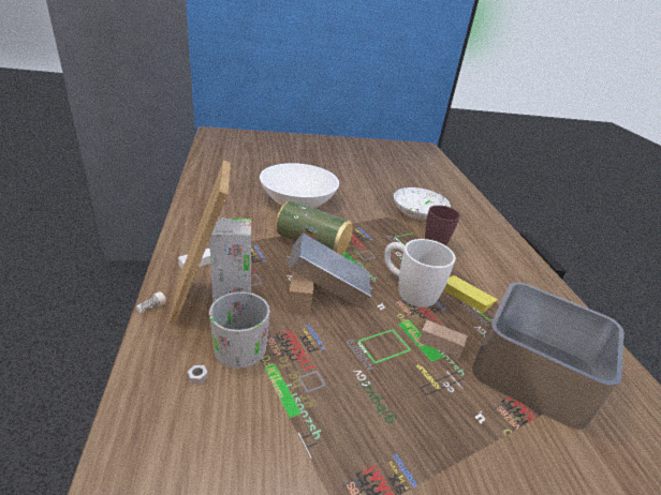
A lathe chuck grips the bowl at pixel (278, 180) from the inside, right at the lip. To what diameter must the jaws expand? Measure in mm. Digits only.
154
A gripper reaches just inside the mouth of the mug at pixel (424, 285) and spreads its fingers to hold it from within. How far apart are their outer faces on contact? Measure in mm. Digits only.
71
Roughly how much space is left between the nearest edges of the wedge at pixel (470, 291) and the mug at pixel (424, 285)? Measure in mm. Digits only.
11
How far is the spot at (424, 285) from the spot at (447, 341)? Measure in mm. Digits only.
93
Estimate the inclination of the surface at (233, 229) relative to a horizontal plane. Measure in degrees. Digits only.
2
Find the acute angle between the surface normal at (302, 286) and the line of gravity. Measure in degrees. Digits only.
1
